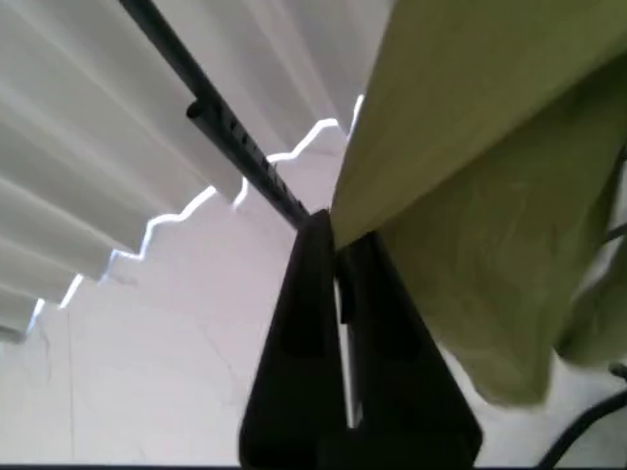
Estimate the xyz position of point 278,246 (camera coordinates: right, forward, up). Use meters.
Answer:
(-0.101, 1.222, -0.033)

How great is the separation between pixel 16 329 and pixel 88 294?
30.0 cm

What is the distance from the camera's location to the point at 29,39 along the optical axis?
0.860m

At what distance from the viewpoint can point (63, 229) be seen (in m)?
1.252

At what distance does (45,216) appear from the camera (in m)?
1.189

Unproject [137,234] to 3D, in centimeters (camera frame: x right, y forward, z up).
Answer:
(-59.1, 139.7, 0.1)

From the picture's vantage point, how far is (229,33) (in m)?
1.017

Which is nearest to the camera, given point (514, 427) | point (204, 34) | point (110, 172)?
point (514, 427)

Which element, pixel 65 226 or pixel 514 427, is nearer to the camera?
pixel 514 427

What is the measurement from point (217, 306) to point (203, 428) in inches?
12.77

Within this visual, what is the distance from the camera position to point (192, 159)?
3.976 ft

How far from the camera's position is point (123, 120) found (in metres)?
1.076

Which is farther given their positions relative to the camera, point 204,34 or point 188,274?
point 188,274

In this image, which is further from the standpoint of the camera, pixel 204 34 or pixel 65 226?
pixel 65 226

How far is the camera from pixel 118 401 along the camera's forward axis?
46.71 inches

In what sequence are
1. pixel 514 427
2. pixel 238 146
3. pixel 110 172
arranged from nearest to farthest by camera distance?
pixel 238 146 < pixel 514 427 < pixel 110 172

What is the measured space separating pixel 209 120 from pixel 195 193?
1.019m

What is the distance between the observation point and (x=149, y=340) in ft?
4.064

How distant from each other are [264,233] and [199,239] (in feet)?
0.773

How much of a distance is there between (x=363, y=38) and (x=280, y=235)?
592 millimetres

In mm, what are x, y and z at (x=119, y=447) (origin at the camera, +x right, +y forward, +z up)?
(-529, 1120, -580)

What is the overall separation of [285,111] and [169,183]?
1.386 feet

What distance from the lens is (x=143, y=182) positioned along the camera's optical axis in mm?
1263
